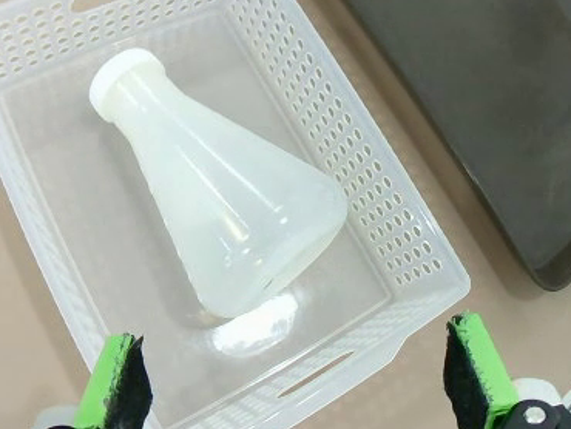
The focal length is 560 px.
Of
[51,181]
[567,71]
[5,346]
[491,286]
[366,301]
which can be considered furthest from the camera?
[567,71]

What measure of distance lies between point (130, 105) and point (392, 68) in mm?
218

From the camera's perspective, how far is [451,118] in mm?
446

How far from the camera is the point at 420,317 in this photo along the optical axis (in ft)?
1.030

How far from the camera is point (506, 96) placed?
46.8cm

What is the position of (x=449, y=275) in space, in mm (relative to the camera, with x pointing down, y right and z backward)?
(38, 100, -330)

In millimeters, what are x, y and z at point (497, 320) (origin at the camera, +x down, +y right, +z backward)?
(84, 165, -410)

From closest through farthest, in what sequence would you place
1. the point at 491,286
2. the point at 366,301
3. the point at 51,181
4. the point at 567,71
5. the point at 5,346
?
1. the point at 5,346
2. the point at 51,181
3. the point at 366,301
4. the point at 491,286
5. the point at 567,71

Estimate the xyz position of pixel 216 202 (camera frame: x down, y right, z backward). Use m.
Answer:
(-0.006, -0.037, -0.300)

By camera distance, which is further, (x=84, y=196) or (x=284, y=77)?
(x=284, y=77)

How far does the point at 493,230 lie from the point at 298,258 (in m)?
0.198

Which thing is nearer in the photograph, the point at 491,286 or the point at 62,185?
the point at 62,185

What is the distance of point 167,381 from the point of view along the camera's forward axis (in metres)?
0.338

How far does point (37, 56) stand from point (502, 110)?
14.99 inches

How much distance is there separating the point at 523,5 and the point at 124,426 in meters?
0.554

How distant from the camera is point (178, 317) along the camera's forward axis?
1.148 feet

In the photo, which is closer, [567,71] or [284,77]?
[284,77]

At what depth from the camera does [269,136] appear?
0.400 metres

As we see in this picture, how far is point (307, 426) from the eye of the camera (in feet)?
1.165

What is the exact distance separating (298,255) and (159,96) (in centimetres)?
12.8

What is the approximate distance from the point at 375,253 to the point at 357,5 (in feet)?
0.663

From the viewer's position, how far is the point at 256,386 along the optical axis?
0.349m

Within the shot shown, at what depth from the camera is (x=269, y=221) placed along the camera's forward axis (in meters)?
0.300
